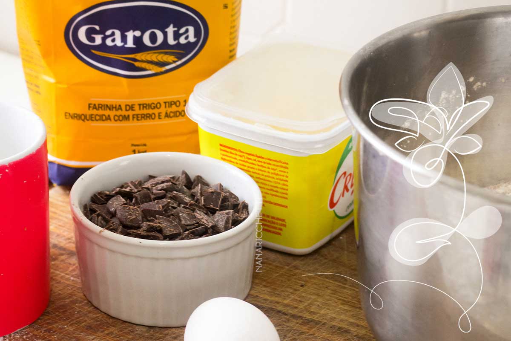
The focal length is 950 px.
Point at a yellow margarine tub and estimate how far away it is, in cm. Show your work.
Location: (283, 139)
Opposite edges: (252, 51), (321, 245)
Apparent size = sqrt((321 - 252)^2 + (245 - 51)^2) = 206 px
Real size ≈ 10.8 cm
Depth = focal length * real size / apparent size = 950 * 10.8 / 206 = 49.8 cm
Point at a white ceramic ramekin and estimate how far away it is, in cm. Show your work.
Location: (162, 263)
Opposite edges: (79, 261), (254, 232)
Apparent size = sqrt((254 - 79)^2 + (261 - 232)^2) = 177 px
Real size ≈ 8.4 cm
Depth = focal length * real size / apparent size = 950 * 8.4 / 177 = 45.1 cm
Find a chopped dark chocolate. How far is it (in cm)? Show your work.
Location: (167, 208)
Opposite edges: (82, 208), (247, 208)
Apparent size = 247 - 82 = 165 px
Real size ≈ 8.0 cm
Depth = focal length * real size / apparent size = 950 * 8.0 / 165 = 46.1 cm
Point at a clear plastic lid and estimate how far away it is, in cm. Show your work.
Location: (277, 96)
Opposite edges: (190, 98), (339, 95)
Apparent size = sqrt((339 - 190)^2 + (98 - 95)^2) = 149 px
Real size ≈ 8.0 cm
Depth = focal length * real size / apparent size = 950 * 8.0 / 149 = 51.0 cm
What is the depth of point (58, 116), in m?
0.537
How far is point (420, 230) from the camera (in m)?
0.370
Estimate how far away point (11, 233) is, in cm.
42.0
